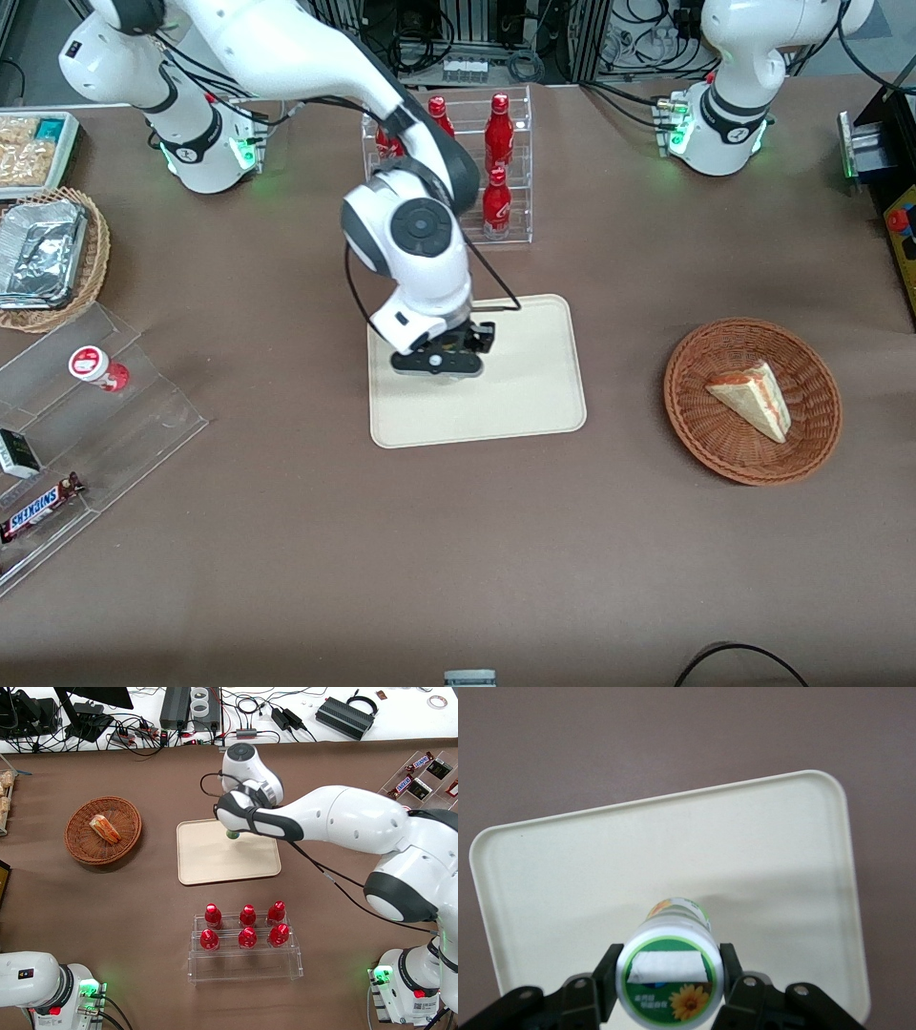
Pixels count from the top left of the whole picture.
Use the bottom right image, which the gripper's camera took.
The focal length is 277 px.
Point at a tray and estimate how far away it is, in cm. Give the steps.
Location: (779, 852)
Edges: (487, 937), (856, 893)
Apparent size = √((856 − 487)² + (937 − 893)²) = 372 px
Actual size ≈ 38.9 cm
Distance from the camera = focal length × actual size ÷ apparent size = 277 × 38.9 ÷ 372 = 29.0 cm
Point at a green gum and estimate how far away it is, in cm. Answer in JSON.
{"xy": [669, 973], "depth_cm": 13.2}
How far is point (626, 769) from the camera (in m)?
0.284
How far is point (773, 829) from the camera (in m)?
0.277
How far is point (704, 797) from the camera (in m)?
0.279
